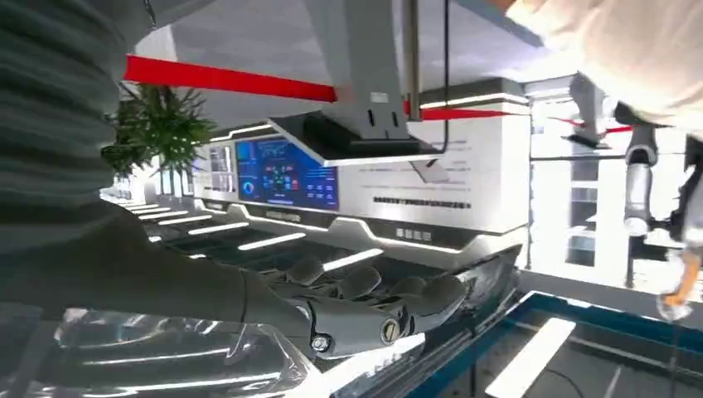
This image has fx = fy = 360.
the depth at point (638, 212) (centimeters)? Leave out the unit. 147.1
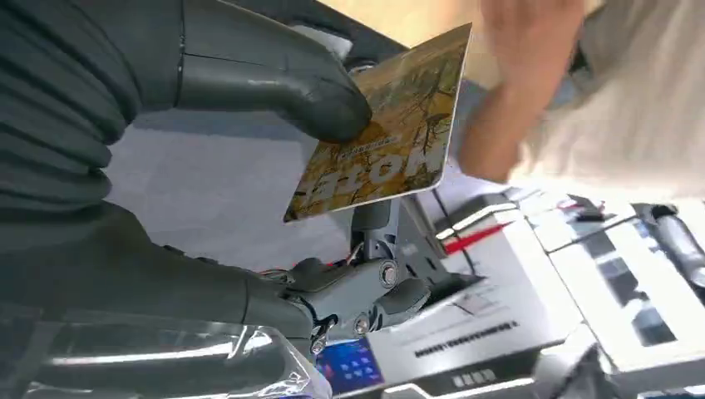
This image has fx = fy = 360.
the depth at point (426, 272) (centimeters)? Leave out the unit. 107.4
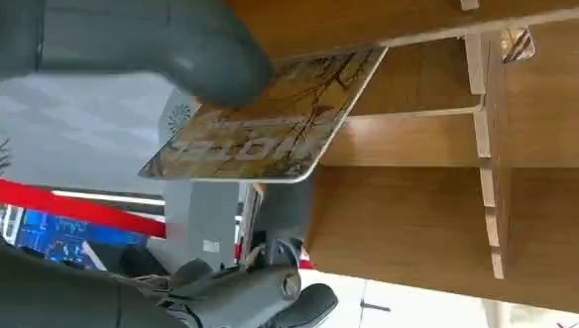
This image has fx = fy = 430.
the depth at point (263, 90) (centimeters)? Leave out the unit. 13.0
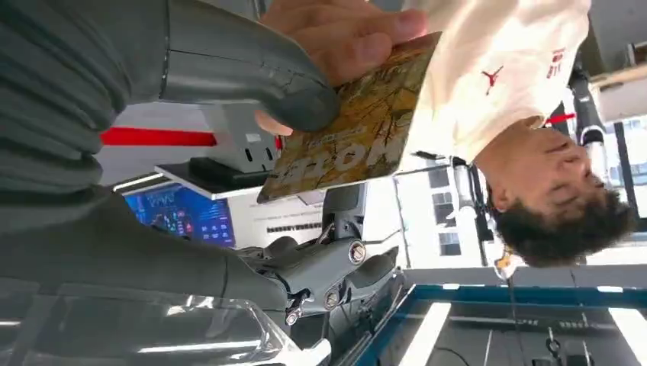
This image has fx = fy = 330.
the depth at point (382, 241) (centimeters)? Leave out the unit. 549.8
